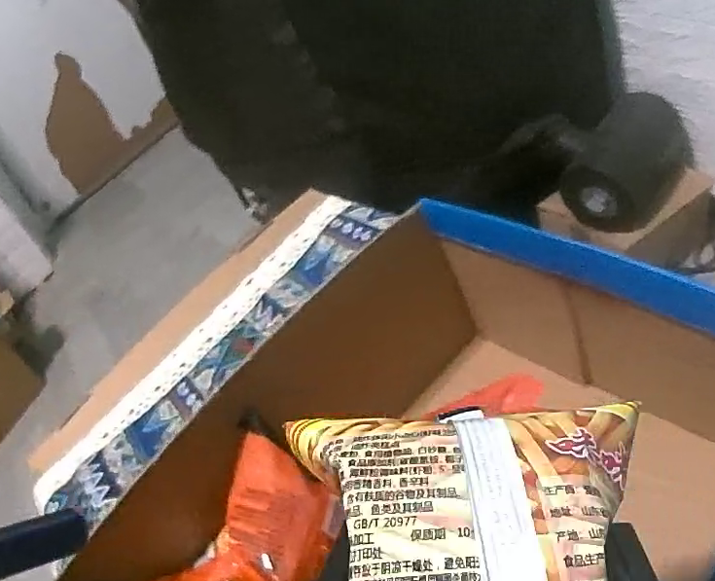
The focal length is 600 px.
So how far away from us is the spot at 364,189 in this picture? 72.3 cm
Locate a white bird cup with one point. This photo doesn't show any white bird cup.
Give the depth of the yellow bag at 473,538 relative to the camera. 9.2 cm
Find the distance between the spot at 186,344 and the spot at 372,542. 45.9 cm
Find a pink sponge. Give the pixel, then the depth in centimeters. I don't see a pink sponge.
